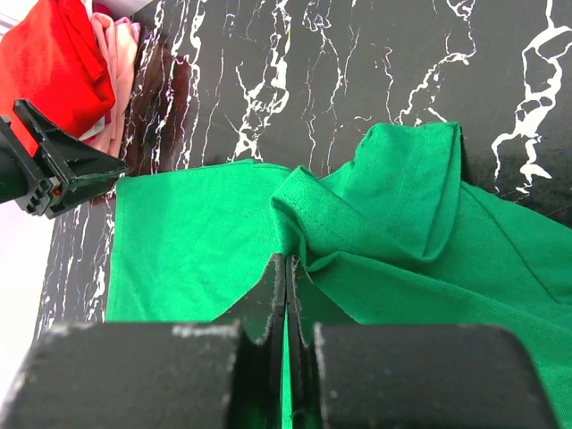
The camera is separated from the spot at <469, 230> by 18.7 cm.
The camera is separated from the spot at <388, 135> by 21.6 cm.
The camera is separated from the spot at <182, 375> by 3.1 cm.
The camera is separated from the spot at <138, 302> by 39.5 cm.
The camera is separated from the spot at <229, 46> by 36.3 cm.
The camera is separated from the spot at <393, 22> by 24.0 cm.
